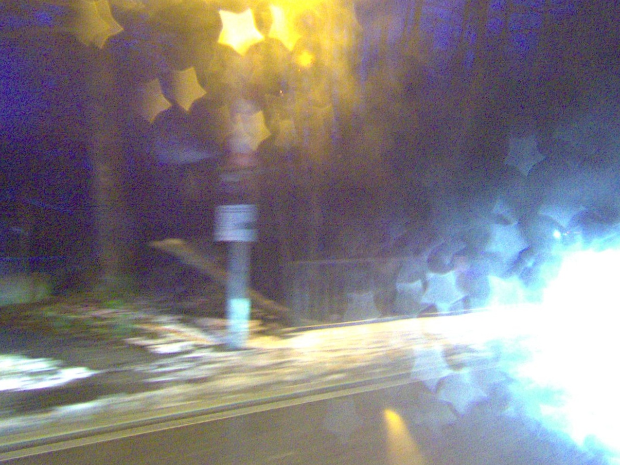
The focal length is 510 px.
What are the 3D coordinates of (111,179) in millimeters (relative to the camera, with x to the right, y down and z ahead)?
(-3517, -911, 9367)

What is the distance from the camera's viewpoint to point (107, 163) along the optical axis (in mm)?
9316

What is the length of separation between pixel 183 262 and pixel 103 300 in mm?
1512

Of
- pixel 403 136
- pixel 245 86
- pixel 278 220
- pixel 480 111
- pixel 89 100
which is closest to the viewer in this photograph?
pixel 245 86

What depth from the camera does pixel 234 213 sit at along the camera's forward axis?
6.15m

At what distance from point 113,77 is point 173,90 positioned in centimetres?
972

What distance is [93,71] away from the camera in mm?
9026

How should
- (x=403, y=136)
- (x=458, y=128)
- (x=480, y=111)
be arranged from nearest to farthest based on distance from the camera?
(x=458, y=128), (x=403, y=136), (x=480, y=111)

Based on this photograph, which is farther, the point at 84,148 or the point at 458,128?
the point at 458,128

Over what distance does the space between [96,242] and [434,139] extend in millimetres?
18559

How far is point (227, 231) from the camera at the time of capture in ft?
20.5

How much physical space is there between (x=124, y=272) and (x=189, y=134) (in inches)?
652

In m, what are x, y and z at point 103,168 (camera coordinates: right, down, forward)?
(-3.62, -1.09, 9.26)

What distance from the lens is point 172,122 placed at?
77.5ft

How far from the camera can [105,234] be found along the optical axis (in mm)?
9512

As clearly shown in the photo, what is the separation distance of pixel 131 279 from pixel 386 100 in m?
7.19

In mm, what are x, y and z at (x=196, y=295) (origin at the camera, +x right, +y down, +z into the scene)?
(-2169, 1164, 10108)

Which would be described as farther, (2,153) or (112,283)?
(2,153)

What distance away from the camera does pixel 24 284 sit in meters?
9.25

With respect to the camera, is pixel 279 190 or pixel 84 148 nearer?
pixel 84 148

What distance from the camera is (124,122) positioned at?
9.23 m

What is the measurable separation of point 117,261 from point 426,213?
13.5 meters

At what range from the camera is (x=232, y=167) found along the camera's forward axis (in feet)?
20.4
